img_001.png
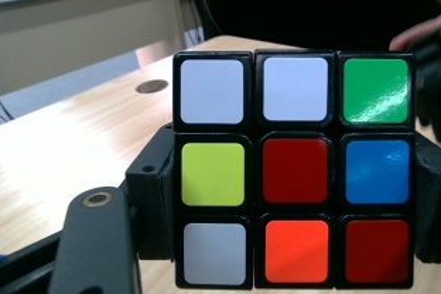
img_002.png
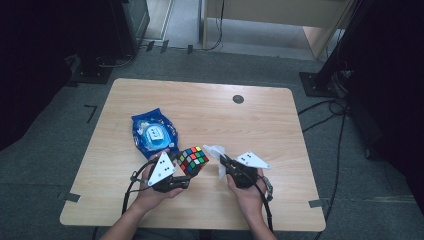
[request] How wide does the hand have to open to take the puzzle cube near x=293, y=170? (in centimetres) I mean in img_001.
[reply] 6.0 cm
